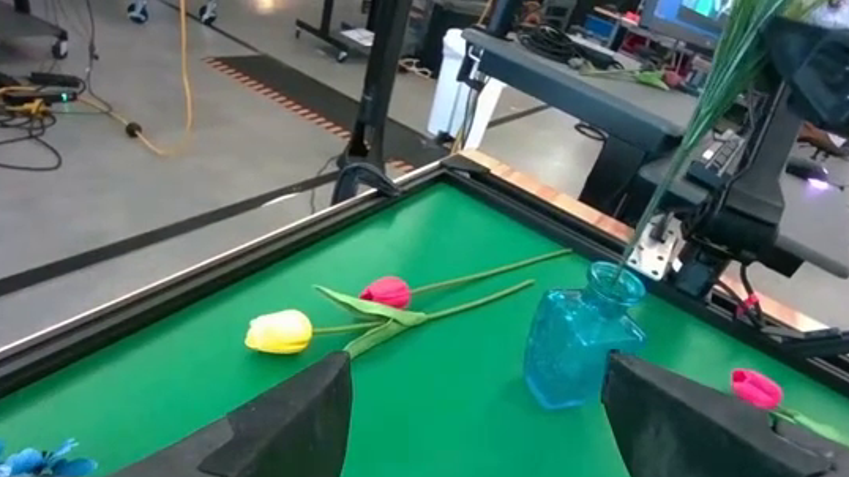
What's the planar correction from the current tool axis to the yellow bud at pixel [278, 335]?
The sideways and vertical offset from the gripper's axis to the yellow bud at pixel [278, 335] is 13.1 cm left and 11.2 cm down.
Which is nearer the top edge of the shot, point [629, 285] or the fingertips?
Point [629, 285] is nearer the top of the shot than the fingertips.
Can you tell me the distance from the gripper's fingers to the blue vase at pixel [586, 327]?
My estimate: 29.4 cm.
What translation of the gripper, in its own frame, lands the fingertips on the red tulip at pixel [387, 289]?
Measured from the fingertips in the gripper's frame, the red tulip at pixel [387, 289] lies 5.8 cm left, 10.8 cm down and 34.0 cm forward.
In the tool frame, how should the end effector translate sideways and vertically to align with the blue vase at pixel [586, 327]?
The in-plane displacement from the gripper axis to the blue vase at pixel [586, 327] amounts to 10.0 cm right and 10.7 cm down.
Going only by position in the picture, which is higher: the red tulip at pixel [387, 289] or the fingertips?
The red tulip at pixel [387, 289] is higher in the picture.
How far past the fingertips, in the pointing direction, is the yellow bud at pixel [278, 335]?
25.0 cm from the fingertips.
